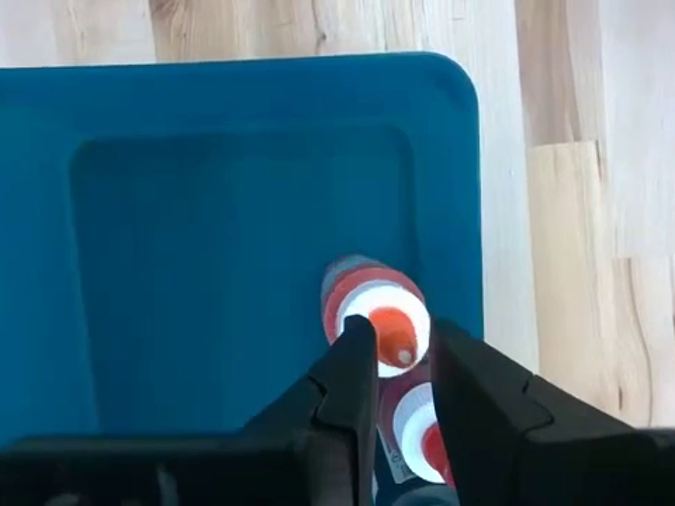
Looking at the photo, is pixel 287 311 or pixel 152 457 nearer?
pixel 152 457

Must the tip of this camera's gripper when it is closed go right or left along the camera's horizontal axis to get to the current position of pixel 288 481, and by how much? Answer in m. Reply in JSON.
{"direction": "left", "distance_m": 0.020}

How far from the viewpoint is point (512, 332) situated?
0.775ft

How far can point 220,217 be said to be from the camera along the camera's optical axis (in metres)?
0.227

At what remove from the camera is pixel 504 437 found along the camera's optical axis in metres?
0.063

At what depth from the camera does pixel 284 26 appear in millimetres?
222

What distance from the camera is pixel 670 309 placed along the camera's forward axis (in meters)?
0.238

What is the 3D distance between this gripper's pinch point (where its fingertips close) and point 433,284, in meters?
0.105

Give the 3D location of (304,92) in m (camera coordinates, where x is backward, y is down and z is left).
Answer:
(-0.180, -0.063, 0.013)

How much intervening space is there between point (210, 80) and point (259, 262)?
0.307 feet

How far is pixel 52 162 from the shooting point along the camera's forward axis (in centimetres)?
21.2

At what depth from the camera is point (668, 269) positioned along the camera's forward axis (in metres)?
0.236

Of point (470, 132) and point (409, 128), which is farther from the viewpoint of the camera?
point (409, 128)

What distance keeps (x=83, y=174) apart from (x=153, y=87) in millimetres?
81

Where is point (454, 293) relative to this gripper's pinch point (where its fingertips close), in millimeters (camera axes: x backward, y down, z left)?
(-75, -3, -32)

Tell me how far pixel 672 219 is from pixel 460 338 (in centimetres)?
21.3

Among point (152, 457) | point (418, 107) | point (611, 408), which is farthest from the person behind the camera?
point (611, 408)

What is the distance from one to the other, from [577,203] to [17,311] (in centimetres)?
26.2

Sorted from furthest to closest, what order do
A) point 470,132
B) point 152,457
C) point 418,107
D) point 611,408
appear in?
point 611,408
point 418,107
point 470,132
point 152,457

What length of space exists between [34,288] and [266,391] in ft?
0.374

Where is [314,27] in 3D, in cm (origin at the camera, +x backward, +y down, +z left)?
(-22.3, -11.0, 1.1)

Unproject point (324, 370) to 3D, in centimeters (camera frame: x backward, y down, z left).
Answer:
(-7.7, 2.0, 0.2)

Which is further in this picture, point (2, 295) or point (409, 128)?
point (409, 128)

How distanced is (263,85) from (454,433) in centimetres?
13.8

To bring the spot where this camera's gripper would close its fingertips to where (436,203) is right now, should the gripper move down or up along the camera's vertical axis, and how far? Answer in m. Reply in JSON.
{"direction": "up", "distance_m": 0.041}

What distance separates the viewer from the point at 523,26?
0.225m

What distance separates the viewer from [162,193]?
0.737 ft
